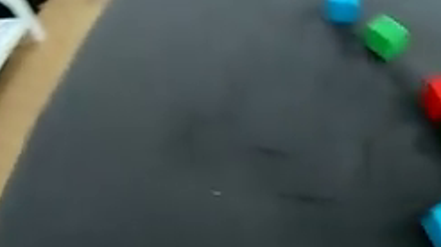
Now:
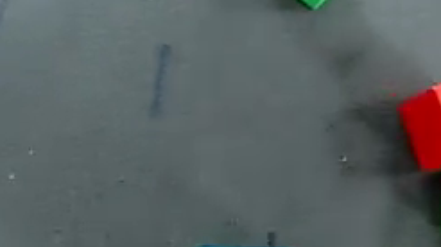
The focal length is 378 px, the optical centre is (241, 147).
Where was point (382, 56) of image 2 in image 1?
[414, 79]
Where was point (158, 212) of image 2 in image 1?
[321, 126]
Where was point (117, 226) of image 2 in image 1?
[303, 130]
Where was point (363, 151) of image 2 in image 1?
[404, 112]
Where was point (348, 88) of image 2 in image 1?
[398, 90]
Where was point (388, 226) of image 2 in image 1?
[417, 142]
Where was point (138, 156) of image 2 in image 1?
[313, 107]
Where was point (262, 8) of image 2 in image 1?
[362, 59]
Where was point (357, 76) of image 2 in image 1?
[402, 85]
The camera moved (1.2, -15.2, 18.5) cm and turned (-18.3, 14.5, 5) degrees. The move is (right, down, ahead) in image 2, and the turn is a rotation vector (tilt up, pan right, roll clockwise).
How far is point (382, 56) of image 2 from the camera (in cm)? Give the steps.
In image 1: (414, 79)
Lens distortion: too large to triangulate
Estimated depth ~ 15.6 cm
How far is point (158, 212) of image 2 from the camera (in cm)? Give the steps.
In image 1: (321, 126)
Lens distortion: small
With the camera's turn undone = (321, 126) rotated by (18.3, -14.5, -5) degrees = (218, -4)
Disparity in y = -4 - 212 = -216 px
Pixels from centre = -4 - 147 = -151 px
Depth = (focal length * move down - pixels from centre * move ahead) / disparity = (378 * (-15.2) - (-151) * 18.5) / (-216) = (-5745.6 - (-2793.5)) / (-216) = -2952.1 / (-216) = 13.7 cm
